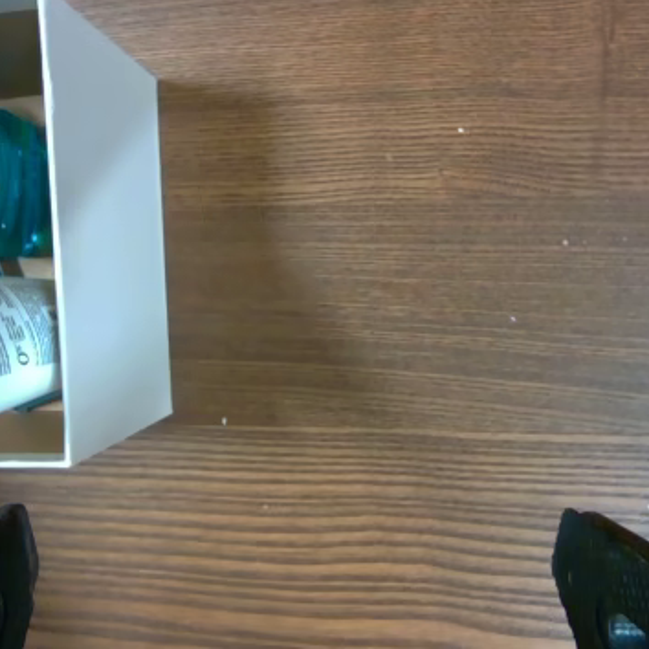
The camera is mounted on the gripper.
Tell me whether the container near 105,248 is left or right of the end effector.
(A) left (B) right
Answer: A
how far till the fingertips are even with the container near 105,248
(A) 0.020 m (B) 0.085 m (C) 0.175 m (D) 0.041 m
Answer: C
